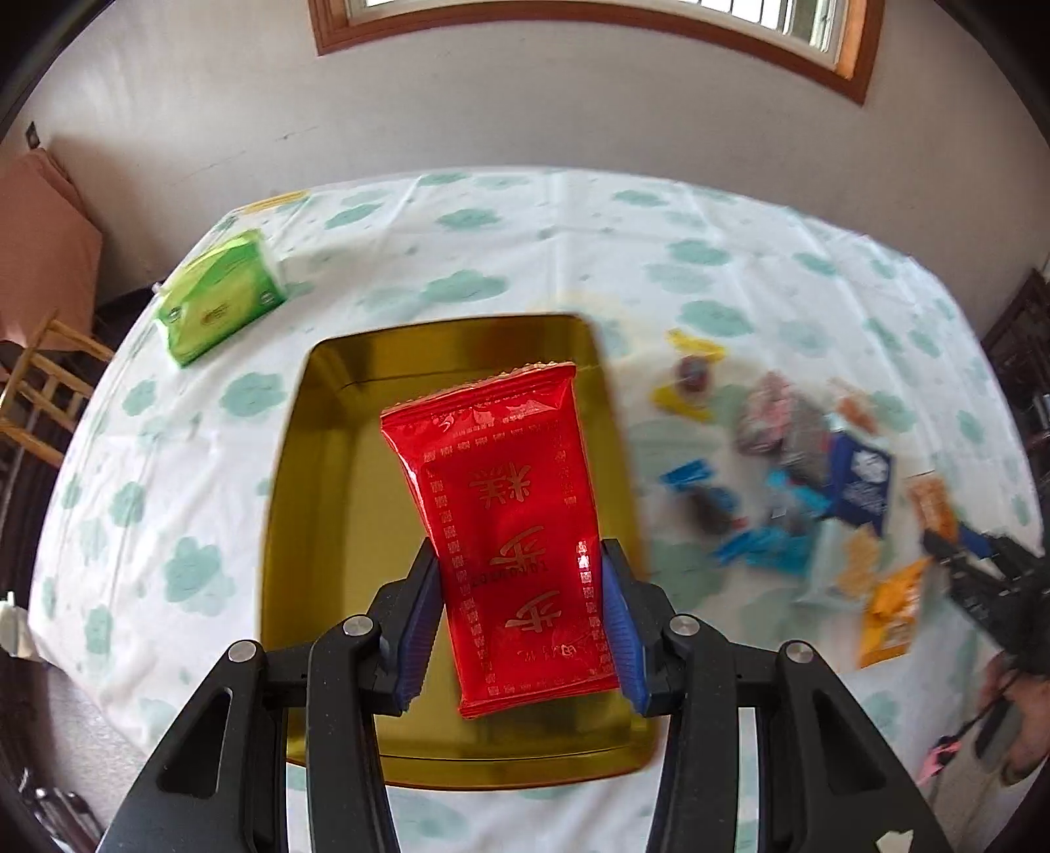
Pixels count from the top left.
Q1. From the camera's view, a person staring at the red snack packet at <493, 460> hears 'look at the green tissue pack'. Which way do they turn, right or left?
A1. left

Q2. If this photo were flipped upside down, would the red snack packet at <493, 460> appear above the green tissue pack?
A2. yes

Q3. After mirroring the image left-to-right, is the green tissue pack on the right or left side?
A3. right

